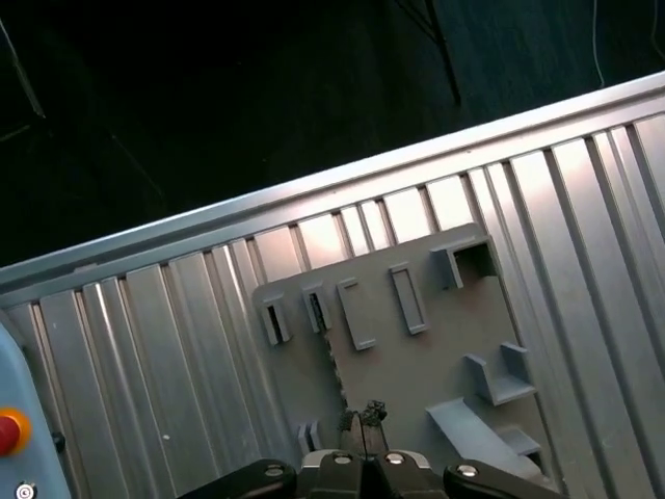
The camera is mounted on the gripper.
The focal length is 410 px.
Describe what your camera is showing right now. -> A grey plastic fixture with raised slots and brackets sits on a ribbed metal worktop, with the gripper's dark fingers at the bottom edge. A light blue panel with a red button on an orange-yellow base is partly visible at the left. Beyond the worktop, the background is very dark.
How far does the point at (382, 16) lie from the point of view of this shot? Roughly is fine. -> 1226 millimeters, roughly.
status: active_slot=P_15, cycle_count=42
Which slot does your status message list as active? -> The active slot is P_15.
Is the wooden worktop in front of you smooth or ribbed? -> The worktop is metal rather than wood, and it is ribbed.
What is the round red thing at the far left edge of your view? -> A red push button
